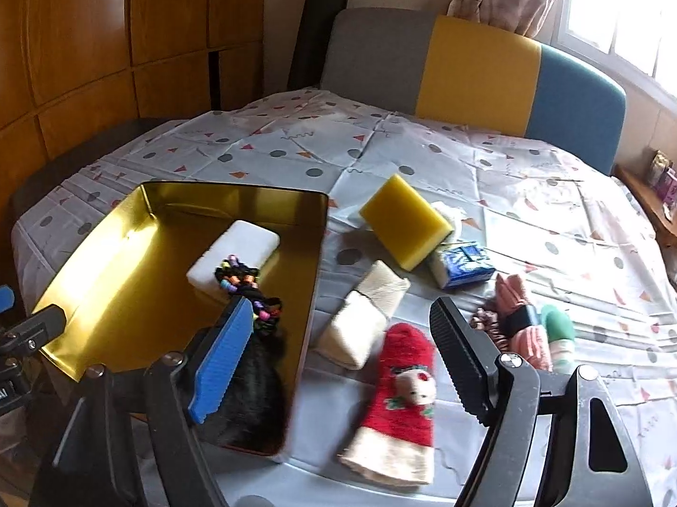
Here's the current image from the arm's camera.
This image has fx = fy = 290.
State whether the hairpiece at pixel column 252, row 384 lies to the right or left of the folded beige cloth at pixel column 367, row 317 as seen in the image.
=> Left
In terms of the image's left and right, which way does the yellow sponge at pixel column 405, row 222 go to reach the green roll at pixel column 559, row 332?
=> Right
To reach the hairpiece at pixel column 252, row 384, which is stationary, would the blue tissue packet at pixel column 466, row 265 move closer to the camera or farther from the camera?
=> Closer
